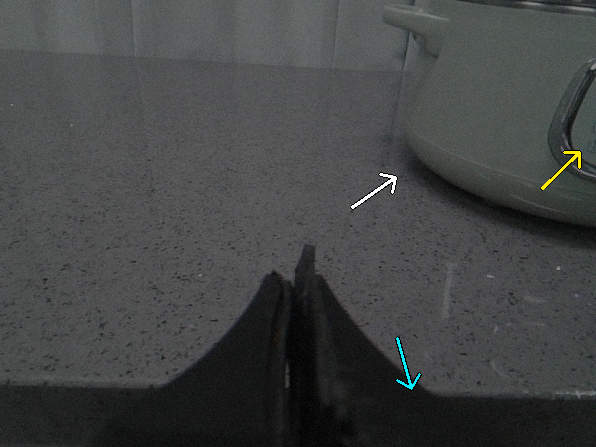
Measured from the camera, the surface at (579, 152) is 26 centimeters away.
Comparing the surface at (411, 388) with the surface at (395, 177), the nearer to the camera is the surface at (411, 388).
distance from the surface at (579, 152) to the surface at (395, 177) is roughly 14 centimeters
